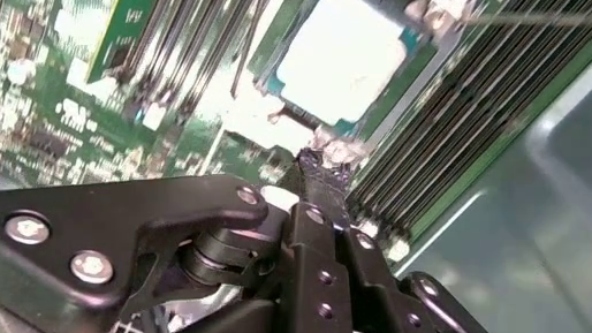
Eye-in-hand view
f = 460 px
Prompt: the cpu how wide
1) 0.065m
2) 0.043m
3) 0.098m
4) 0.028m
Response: 2)

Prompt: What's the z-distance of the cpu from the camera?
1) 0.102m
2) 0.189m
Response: 2)

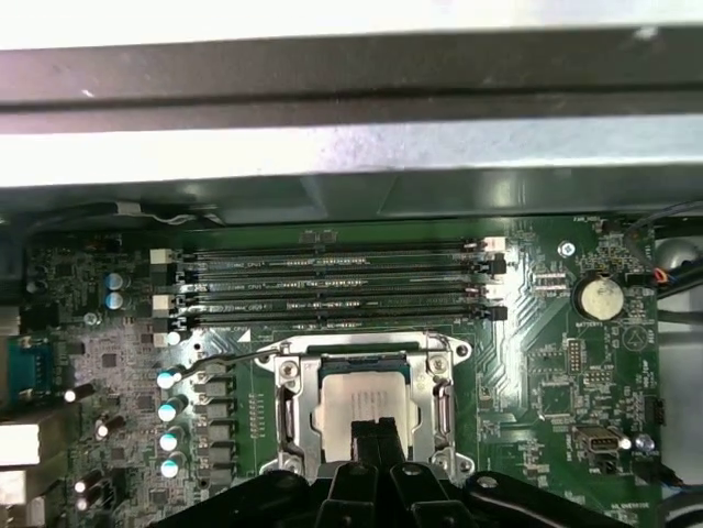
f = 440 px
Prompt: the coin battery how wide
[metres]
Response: 0.023m

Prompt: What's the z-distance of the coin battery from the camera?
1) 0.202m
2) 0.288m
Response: 1)

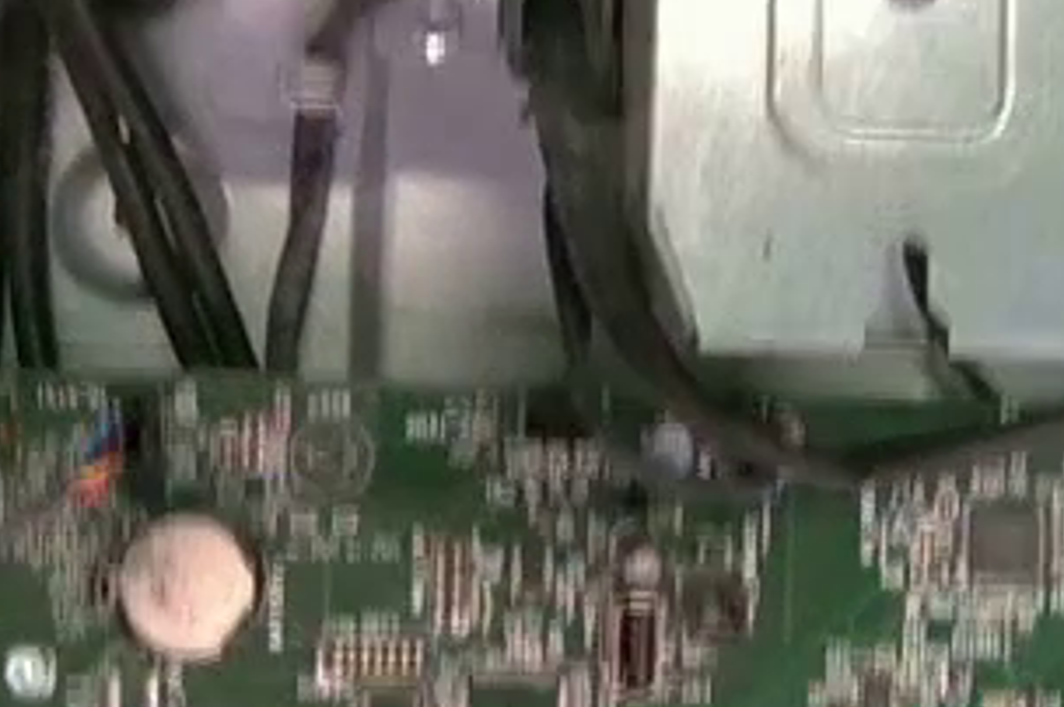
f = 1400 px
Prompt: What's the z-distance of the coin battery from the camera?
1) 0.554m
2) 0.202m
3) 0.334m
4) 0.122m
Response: 2)

